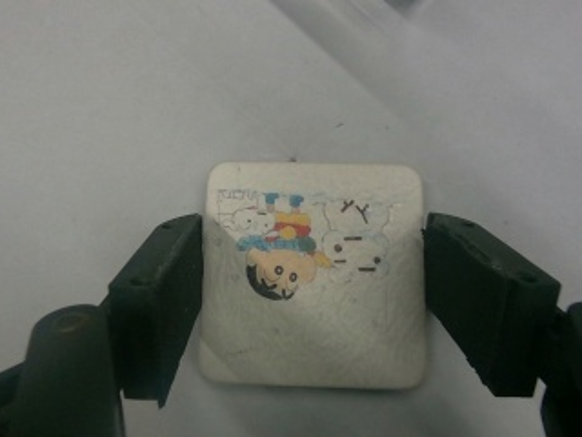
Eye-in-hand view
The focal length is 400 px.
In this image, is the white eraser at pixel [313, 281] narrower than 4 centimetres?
No.

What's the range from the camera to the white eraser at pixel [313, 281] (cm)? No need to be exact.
9 centimetres.

